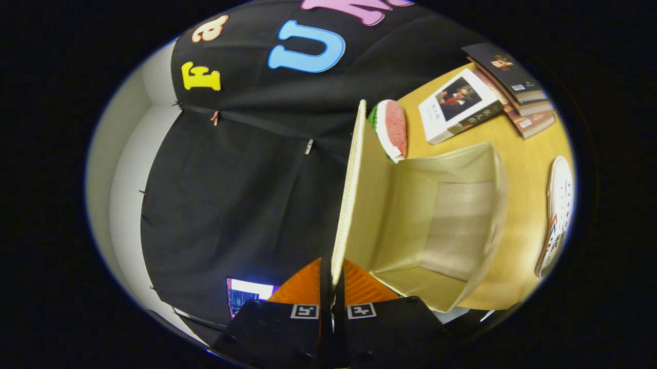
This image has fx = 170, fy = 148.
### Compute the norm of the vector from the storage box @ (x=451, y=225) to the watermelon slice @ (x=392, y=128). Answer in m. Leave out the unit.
0.374

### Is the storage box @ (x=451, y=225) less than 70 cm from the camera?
Yes

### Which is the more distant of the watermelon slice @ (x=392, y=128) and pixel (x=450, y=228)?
watermelon slice @ (x=392, y=128)

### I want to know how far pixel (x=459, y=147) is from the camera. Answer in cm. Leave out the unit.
34.8

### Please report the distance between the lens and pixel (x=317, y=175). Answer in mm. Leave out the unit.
1142

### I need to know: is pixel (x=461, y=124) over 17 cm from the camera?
Yes

